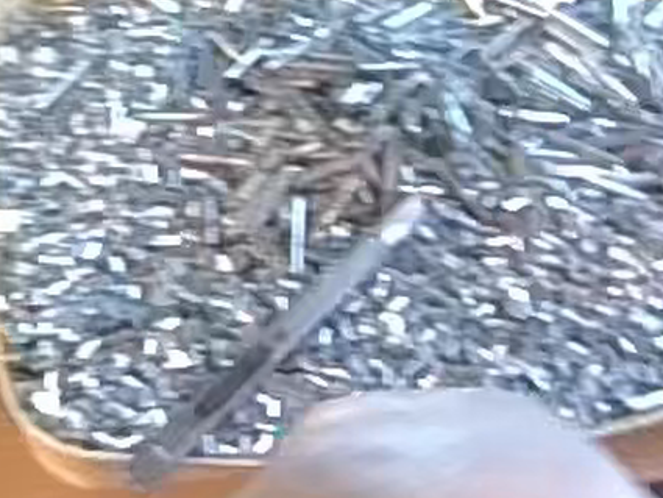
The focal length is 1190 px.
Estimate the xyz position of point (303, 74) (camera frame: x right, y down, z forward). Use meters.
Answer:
(-0.011, -0.067, 0.453)

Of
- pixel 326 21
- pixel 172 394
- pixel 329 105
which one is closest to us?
pixel 172 394

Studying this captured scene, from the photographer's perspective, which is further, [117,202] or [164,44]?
[164,44]

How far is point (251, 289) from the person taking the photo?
405mm

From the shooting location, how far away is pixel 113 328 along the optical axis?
399mm

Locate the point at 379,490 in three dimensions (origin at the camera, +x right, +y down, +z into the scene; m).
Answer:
(0.009, 0.047, 0.240)

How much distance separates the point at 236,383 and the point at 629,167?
0.574 feet

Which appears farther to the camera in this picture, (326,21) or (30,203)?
(326,21)

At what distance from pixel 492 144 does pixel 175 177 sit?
11.9 centimetres

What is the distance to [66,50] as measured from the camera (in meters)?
0.472

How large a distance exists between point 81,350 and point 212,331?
0.044m

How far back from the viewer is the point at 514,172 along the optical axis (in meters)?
0.442

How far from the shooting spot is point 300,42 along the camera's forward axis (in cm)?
46.9

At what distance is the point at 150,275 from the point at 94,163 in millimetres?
56

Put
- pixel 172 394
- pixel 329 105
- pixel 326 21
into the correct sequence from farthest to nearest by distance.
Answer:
pixel 326 21 > pixel 329 105 > pixel 172 394

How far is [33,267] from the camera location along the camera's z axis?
0.412 m

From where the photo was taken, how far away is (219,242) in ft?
1.351

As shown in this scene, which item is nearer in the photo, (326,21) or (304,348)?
(304,348)

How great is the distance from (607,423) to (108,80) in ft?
0.728

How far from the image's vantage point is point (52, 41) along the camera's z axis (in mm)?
477

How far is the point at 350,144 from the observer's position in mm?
428

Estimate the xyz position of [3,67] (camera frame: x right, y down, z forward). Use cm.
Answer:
(-13.2, -7.3, 46.6)

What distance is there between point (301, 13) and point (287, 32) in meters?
0.017
